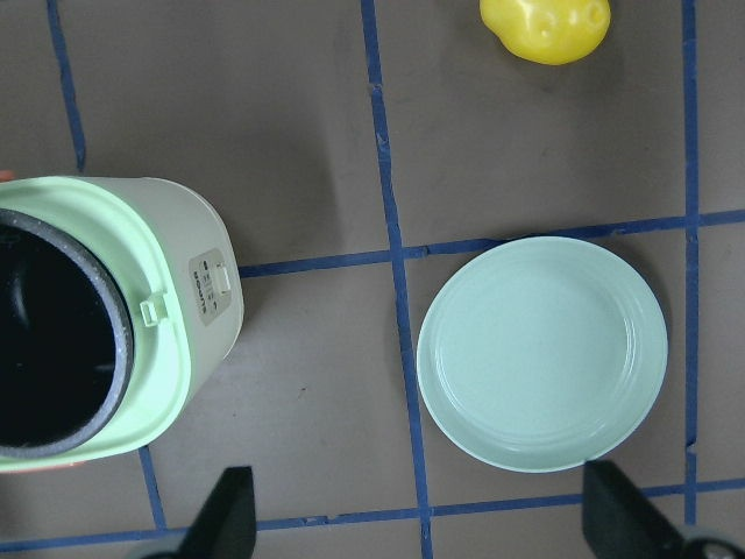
Would a 100 mm slot accommodate the green plate widthwise? True or false? Answer: False
